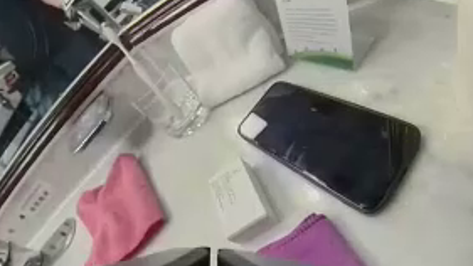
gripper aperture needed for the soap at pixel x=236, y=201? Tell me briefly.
Best guess: 4.5 centimeters.
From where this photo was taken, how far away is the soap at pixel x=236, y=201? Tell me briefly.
Around 21.5 centimeters.
